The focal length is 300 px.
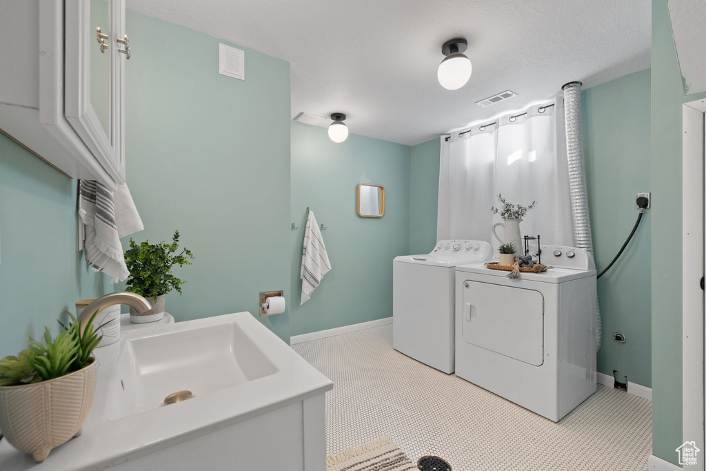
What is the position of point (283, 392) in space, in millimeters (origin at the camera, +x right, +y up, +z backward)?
(-140, -316, -609)

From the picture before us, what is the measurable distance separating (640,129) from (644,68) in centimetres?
40

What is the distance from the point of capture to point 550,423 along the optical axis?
1.80 metres

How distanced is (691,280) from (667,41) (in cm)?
102

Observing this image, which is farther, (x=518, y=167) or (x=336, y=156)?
(x=336, y=156)

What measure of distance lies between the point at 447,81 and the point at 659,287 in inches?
56.7

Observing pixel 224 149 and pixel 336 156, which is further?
pixel 336 156

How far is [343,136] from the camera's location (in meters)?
2.74

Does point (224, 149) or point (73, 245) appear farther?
point (224, 149)

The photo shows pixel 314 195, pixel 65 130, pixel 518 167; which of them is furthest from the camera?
pixel 314 195

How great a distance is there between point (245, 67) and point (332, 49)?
0.53 meters

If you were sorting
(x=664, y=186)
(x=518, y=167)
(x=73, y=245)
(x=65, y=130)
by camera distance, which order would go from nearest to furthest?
(x=65, y=130), (x=73, y=245), (x=664, y=186), (x=518, y=167)

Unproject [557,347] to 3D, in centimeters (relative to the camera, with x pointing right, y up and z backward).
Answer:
(120, -66, -178)

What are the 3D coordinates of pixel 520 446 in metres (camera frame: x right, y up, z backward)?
(0.89, -1.11, -1.59)

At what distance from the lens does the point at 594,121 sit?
2.30 metres

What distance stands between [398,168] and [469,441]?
2.92 m

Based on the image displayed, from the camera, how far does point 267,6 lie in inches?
57.3

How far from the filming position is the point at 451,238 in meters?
3.20

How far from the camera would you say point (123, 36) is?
2.84 feet

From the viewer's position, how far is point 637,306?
2084 millimetres

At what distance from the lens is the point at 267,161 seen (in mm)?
1815

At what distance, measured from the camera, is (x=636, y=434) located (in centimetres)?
169

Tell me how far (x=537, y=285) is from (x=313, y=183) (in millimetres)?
2166
